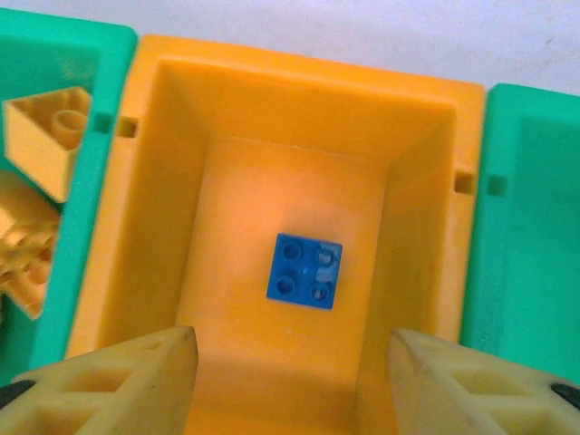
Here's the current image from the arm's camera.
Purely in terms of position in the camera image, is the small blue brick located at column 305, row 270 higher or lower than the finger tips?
higher
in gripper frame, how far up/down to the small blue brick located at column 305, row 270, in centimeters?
down: 2.4 cm
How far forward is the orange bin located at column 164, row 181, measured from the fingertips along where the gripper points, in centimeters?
6.1 cm
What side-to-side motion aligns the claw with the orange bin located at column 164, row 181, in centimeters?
left: 5.0 cm
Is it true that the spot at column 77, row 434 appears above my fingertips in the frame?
no
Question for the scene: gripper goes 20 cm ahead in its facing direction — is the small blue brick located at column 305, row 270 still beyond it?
no
